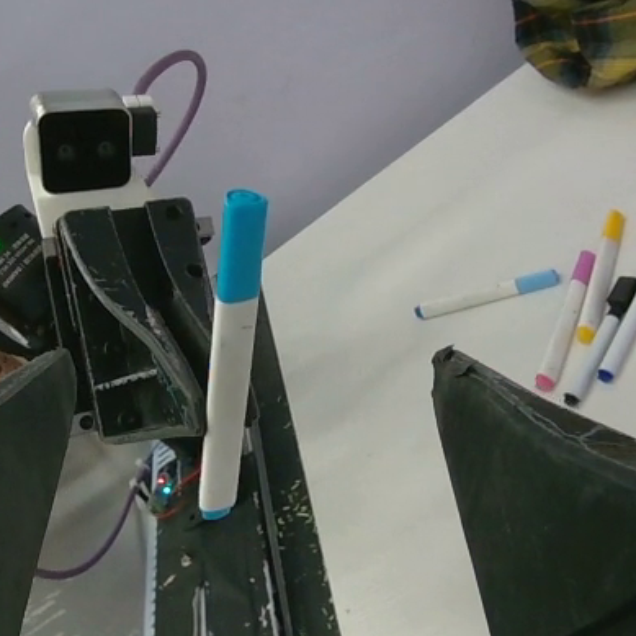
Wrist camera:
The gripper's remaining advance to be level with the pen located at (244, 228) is 4 cm.
